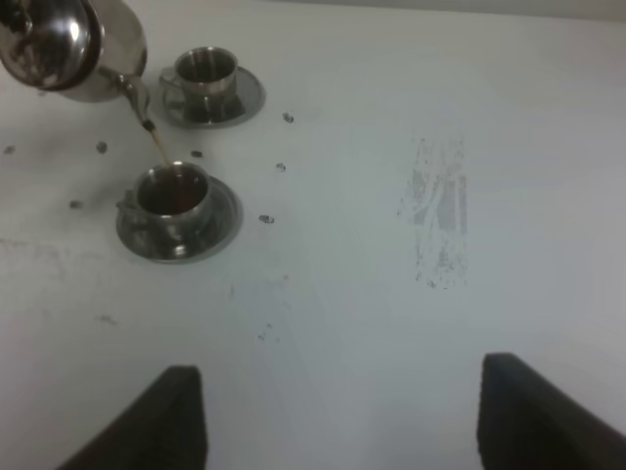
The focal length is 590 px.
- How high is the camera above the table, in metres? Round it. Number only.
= 0.36
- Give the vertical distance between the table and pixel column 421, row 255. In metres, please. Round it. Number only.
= 0.00
